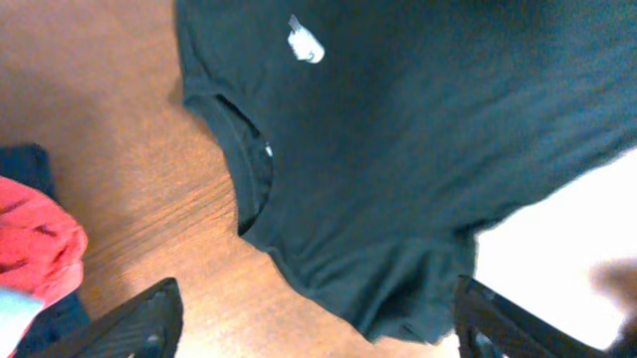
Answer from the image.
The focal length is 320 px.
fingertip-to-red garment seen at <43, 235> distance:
26.7 centimetres
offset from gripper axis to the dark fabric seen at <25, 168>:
left by 25.7 centimetres, then down by 4.2 centimetres
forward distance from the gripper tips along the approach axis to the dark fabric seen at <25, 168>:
18.4 centimetres
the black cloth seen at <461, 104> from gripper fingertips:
31.3 centimetres
